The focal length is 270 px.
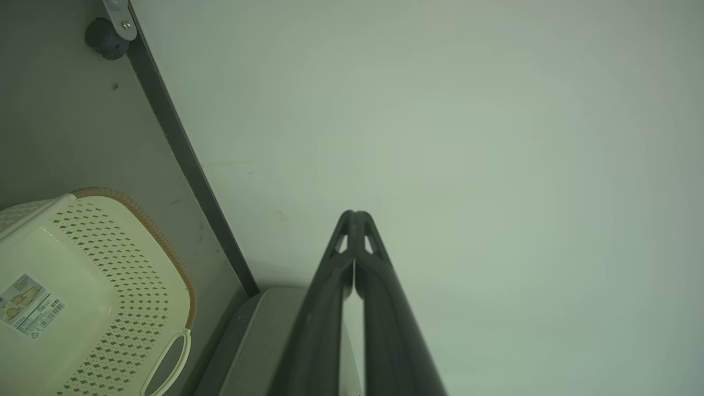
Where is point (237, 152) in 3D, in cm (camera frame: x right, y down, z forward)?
(-26.7, -13.3, 61.0)

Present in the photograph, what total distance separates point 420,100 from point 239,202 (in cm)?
50.4

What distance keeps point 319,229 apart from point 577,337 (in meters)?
0.919

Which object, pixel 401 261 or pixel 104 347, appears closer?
pixel 104 347

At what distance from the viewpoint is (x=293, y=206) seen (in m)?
0.683

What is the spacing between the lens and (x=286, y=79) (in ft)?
1.673

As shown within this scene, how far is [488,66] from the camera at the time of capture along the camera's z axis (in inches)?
18.24

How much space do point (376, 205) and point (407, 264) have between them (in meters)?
0.220

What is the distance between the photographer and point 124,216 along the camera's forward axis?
36.8cm

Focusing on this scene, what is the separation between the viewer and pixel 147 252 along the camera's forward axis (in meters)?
0.420

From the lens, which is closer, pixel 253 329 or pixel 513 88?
pixel 513 88

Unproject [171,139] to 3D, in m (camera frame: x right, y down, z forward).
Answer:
(-0.416, -0.161, 0.598)

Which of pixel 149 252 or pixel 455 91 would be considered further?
pixel 455 91

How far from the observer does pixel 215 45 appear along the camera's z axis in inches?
19.09

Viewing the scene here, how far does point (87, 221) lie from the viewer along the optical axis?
372 millimetres

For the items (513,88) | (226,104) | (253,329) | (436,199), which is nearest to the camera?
(513,88)

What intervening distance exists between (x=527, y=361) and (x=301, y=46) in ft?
4.006

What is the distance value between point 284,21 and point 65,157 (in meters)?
0.422

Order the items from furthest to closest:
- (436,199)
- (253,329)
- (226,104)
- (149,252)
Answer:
(253,329)
(436,199)
(226,104)
(149,252)

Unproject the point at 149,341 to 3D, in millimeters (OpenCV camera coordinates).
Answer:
(-346, 224, 435)

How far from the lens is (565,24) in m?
0.413

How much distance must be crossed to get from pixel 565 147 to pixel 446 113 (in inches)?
10.11

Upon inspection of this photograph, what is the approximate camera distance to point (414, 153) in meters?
0.571
